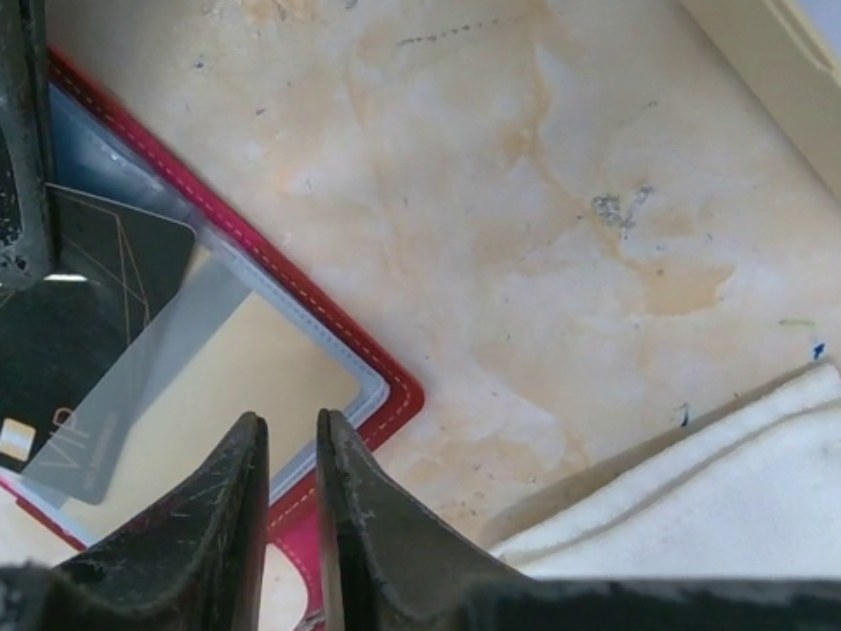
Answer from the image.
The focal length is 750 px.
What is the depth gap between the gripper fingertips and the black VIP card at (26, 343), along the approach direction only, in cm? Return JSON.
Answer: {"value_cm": 3.5}
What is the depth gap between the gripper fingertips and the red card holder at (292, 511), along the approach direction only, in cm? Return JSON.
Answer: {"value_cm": 1.0}
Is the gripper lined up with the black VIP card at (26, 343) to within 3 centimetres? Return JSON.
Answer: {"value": false}
